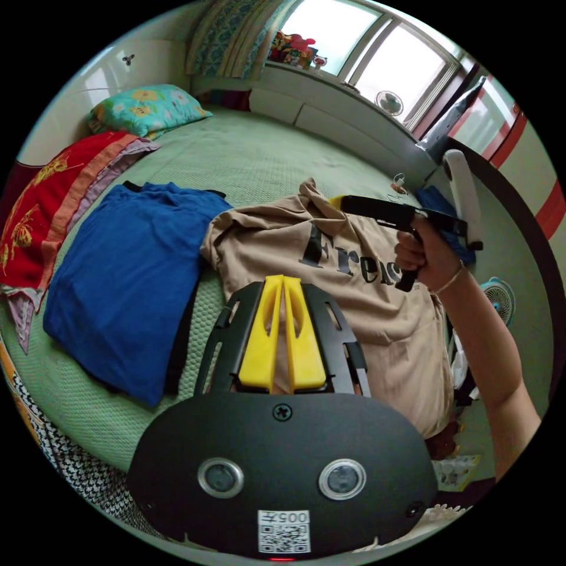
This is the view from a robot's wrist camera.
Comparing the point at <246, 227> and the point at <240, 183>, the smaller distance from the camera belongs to the point at <246, 227>.
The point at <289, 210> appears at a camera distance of 14.5 in.
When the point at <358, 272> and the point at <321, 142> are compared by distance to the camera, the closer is the point at <358, 272>.
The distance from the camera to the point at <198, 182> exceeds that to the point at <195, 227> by 4.2 in.
